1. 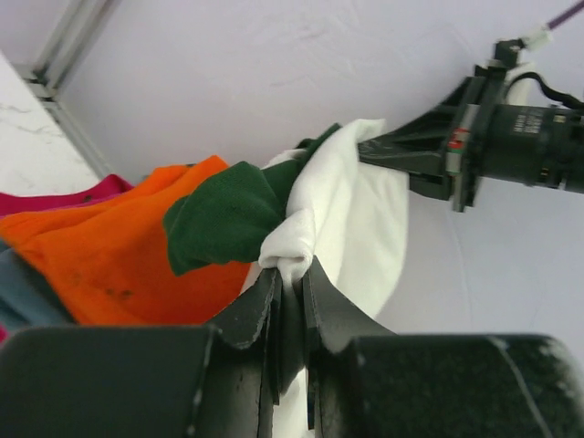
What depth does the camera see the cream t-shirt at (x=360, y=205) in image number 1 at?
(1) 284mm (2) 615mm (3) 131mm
(1) 284mm
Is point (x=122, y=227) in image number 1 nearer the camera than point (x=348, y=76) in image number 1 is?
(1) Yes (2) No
(1) Yes
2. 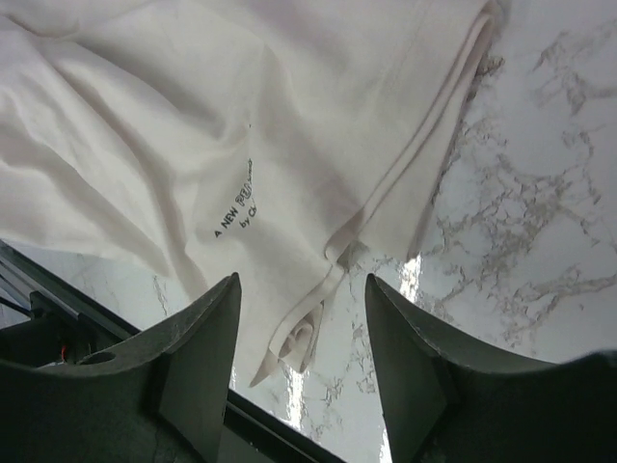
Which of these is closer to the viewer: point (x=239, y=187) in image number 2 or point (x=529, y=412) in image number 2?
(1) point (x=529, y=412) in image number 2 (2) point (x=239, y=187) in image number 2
(1) point (x=529, y=412) in image number 2
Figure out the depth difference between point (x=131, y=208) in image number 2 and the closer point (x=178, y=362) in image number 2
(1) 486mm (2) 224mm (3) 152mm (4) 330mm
(2) 224mm
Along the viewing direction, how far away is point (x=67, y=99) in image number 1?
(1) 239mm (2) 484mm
(2) 484mm
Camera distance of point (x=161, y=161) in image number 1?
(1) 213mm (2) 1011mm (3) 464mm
(3) 464mm
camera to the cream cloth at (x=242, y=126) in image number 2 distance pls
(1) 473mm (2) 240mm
(2) 240mm
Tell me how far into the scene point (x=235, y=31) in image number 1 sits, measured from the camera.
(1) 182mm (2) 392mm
(2) 392mm
